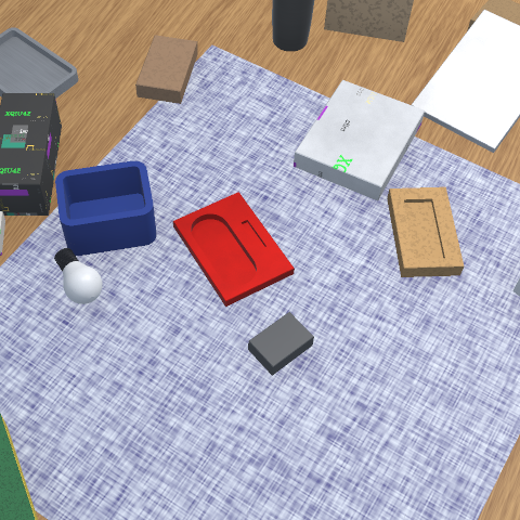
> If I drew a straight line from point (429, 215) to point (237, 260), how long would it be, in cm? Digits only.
17.6
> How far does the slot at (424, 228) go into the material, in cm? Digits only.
0.5
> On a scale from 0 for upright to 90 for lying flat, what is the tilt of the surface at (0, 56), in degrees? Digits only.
90
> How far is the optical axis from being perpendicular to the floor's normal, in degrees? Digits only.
56
